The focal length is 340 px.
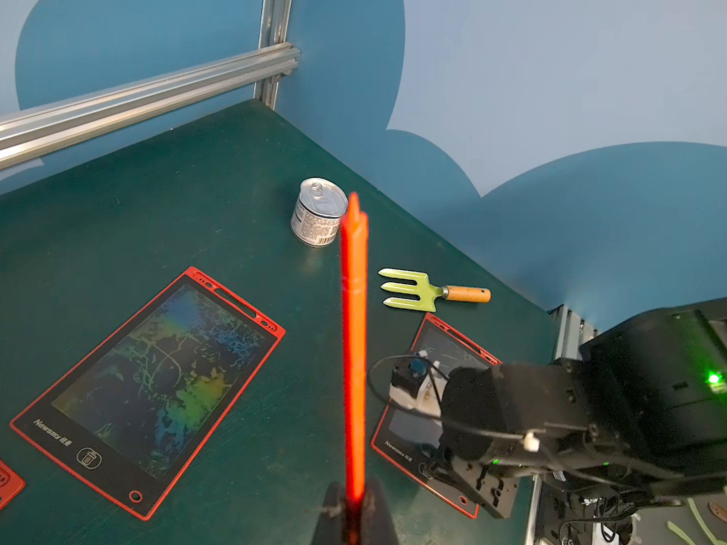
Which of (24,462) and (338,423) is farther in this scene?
(338,423)

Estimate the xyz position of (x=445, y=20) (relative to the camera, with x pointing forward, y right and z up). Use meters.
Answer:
(0.522, 0.118, 0.341)

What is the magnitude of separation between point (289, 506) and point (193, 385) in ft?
0.489

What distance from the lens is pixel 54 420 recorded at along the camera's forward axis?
11.04 inches

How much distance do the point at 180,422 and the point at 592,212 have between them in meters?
0.642

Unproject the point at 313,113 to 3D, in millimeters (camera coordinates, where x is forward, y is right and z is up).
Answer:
(676, -99, 287)

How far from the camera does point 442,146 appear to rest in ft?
1.997

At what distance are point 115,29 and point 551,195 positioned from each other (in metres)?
0.646

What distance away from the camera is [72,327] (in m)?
0.328

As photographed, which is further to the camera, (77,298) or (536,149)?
(536,149)

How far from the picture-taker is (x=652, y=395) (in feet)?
0.637

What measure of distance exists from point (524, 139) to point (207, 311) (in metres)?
0.522

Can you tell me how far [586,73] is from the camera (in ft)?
1.601

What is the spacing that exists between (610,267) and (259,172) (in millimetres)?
612

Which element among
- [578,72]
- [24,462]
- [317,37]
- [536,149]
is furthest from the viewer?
[317,37]

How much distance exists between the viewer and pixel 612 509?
41.9 cm

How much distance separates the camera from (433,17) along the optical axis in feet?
1.727

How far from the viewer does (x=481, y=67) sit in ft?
1.746

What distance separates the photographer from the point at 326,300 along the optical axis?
18.25 inches

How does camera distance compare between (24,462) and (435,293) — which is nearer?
(24,462)

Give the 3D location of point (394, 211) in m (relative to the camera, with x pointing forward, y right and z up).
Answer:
(0.632, 0.055, 0.102)

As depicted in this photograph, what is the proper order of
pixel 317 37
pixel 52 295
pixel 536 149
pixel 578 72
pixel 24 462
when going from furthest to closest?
pixel 317 37
pixel 536 149
pixel 578 72
pixel 52 295
pixel 24 462

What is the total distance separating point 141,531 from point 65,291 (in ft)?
0.785
